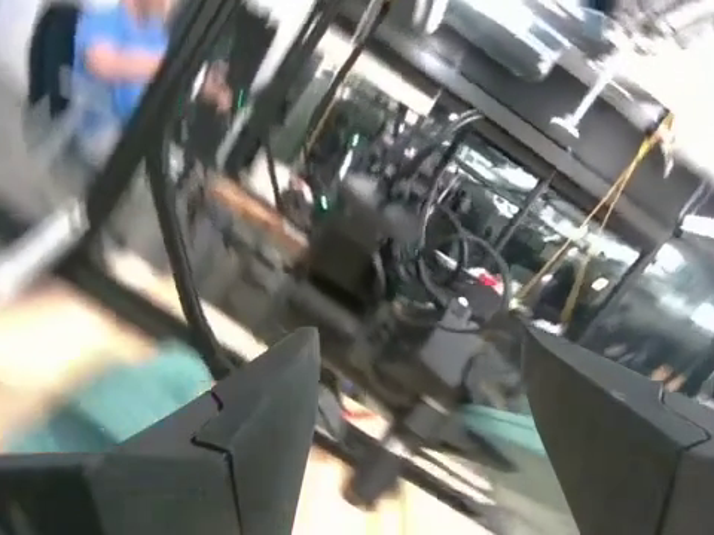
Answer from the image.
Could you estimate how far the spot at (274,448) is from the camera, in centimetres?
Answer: 7.3
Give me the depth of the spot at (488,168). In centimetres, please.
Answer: 456.7
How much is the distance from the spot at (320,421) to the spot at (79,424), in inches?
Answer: 13.0
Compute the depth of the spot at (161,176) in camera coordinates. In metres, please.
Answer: 0.637
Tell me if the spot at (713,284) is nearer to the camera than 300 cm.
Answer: no
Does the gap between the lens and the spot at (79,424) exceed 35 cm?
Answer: yes
